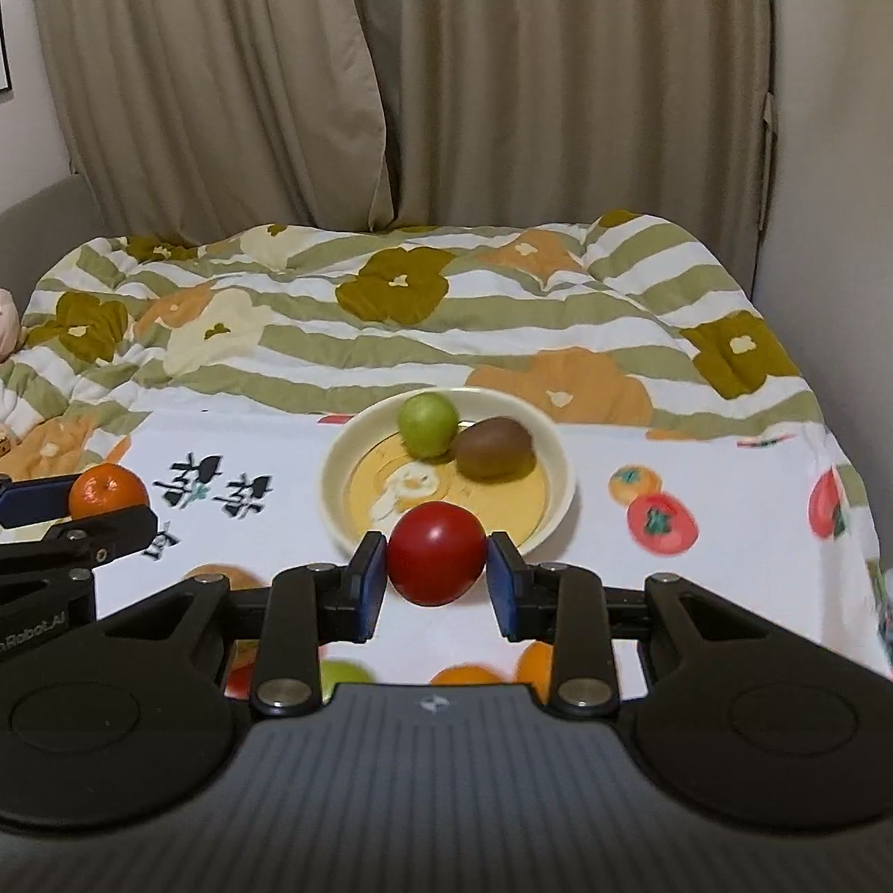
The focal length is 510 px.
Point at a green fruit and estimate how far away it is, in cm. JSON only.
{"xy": [428, 424], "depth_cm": 41.7}
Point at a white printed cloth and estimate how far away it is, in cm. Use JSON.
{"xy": [734, 550], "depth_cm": 33.7}
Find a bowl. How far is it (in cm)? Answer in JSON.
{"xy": [334, 475], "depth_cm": 41.0}
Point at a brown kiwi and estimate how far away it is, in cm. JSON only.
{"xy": [494, 447], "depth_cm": 40.0}
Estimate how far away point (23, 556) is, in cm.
11.1
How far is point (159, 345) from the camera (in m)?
1.013
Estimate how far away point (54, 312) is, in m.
1.045
